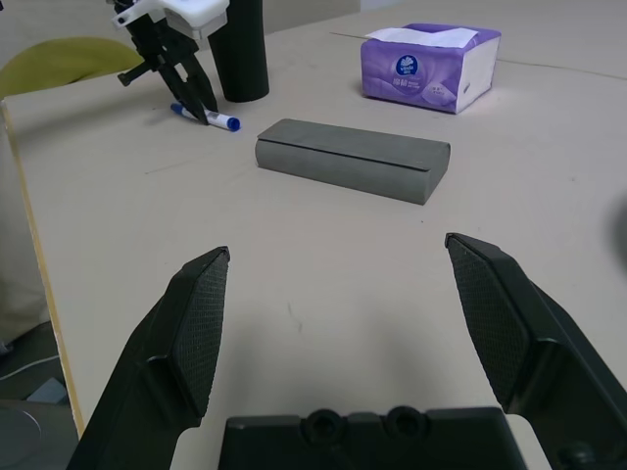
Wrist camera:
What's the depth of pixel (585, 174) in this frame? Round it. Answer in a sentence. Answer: Pixel (585, 174) lies at roughly 29 centimeters from the camera.
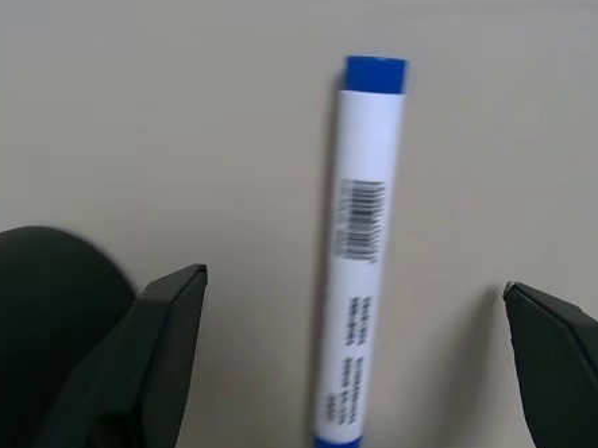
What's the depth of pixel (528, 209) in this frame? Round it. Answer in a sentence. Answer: Pixel (528, 209) lies at roughly 13 centimeters from the camera.
